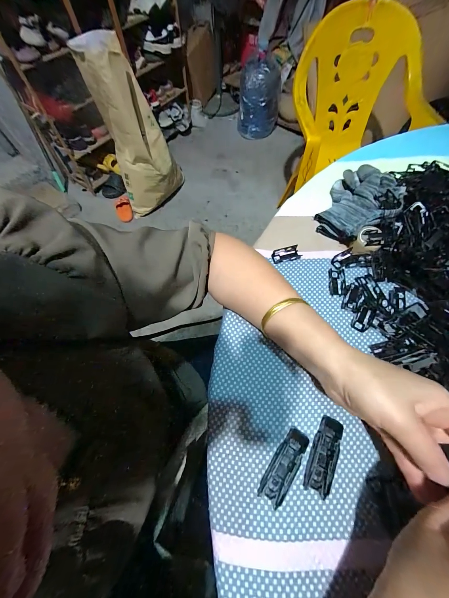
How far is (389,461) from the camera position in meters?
0.224

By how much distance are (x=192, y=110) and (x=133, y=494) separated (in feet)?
9.250

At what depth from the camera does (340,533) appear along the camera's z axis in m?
0.203

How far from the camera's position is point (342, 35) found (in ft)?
3.040

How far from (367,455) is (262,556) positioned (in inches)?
5.20

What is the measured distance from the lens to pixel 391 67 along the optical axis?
3.381ft

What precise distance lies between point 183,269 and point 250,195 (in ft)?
5.486

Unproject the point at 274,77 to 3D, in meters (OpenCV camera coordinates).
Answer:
(0.365, -1.608, 1.715)

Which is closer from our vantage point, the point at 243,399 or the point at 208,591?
the point at 243,399

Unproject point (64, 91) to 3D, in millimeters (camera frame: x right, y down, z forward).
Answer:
(-820, -1065, 1247)

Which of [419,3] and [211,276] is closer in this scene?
[211,276]

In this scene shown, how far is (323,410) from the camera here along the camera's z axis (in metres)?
0.248

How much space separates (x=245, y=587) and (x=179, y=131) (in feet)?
8.145

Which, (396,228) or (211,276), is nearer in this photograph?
(211,276)

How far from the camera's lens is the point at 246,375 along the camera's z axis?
270 millimetres

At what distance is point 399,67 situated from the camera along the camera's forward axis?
1027 mm

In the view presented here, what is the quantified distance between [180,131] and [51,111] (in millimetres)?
965

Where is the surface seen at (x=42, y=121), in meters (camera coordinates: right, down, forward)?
(-1.049, -1.027, 1.407)

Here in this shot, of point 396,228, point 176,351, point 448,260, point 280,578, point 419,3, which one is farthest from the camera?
point 419,3

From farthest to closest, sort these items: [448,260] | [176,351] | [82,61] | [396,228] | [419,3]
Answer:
[419,3] → [82,61] → [176,351] → [396,228] → [448,260]

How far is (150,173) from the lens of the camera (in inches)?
52.93

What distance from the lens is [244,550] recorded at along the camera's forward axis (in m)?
0.201

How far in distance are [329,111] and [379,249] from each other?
1.220m
